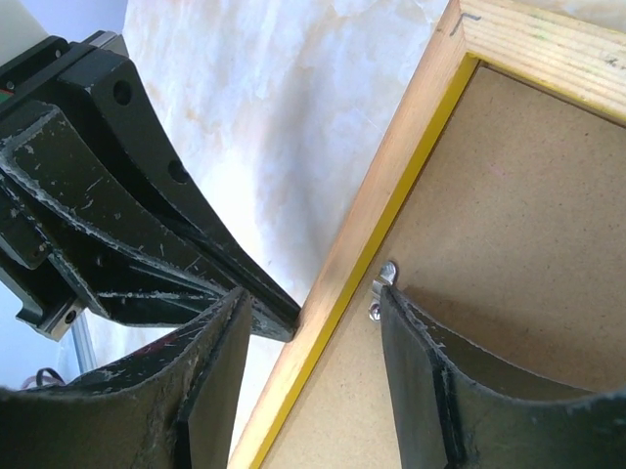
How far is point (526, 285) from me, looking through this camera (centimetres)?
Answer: Approx. 11.7cm.
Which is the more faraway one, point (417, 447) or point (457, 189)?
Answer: Point (457, 189).
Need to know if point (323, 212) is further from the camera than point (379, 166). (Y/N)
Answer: Y.
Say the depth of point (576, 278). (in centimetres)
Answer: Approx. 10.7cm.
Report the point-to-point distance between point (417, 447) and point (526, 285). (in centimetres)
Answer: Approx. 5.5cm.
